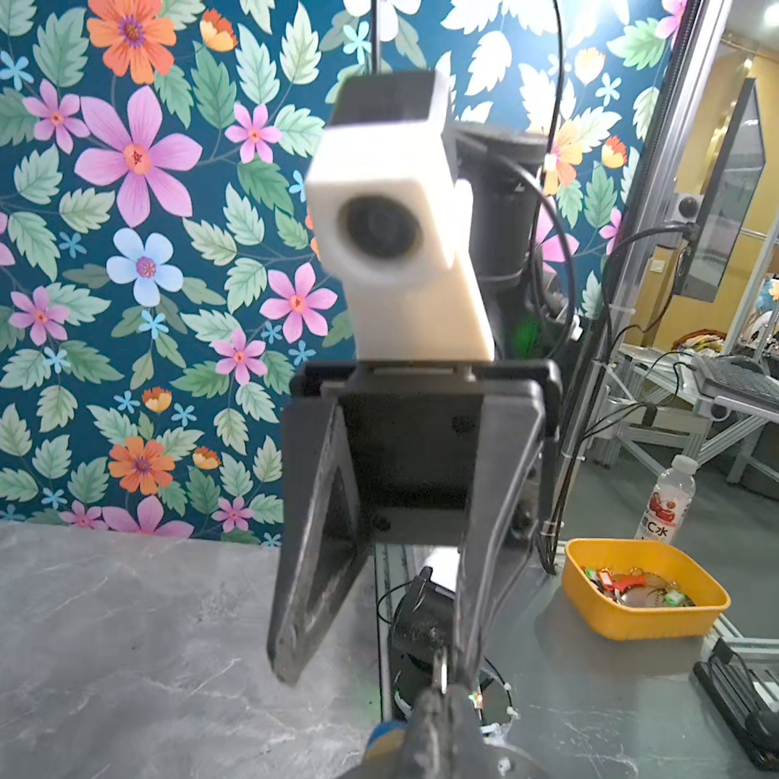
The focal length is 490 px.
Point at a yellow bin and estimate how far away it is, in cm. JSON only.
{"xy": [622, 622], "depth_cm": 68.3}
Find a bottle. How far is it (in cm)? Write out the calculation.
Pixel: (675, 490)
Edges: (654, 538), (688, 457)
Apparent size = sqrt((688 - 654)^2 + (538 - 457)^2) = 88 px
Physical size ≈ 15.2 cm
Distance = focal length * physical size / apparent size = 490 * 15.2 / 88 = 84.6 cm
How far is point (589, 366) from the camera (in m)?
0.735
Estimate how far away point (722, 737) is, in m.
0.592
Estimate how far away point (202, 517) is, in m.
0.765
